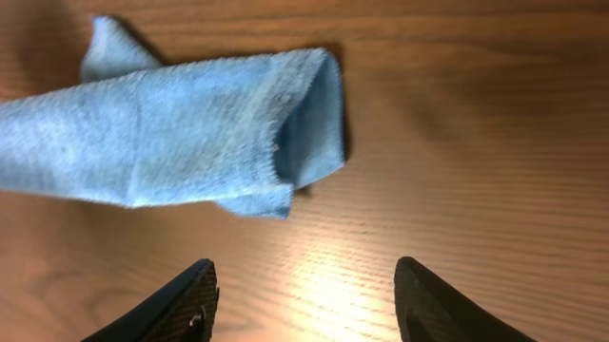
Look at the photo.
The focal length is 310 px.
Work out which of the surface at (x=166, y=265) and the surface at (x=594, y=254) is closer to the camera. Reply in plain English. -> Of the surface at (x=166, y=265) and the surface at (x=594, y=254), the shallower in depth is the surface at (x=594, y=254).
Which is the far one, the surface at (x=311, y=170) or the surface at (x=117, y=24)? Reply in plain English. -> Seen from the camera, of the surface at (x=311, y=170) and the surface at (x=117, y=24) the further one is the surface at (x=117, y=24).
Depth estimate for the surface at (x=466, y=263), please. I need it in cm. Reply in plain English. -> The camera sees the surface at (x=466, y=263) at a depth of 17.4 cm.
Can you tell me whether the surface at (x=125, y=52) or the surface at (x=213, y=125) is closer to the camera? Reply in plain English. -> Looking at the surface at (x=125, y=52) and the surface at (x=213, y=125), the camera sits closer to the surface at (x=213, y=125).
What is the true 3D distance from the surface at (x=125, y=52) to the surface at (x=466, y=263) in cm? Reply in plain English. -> The surface at (x=466, y=263) lies at a distance from the surface at (x=125, y=52) of about 30.1 cm.
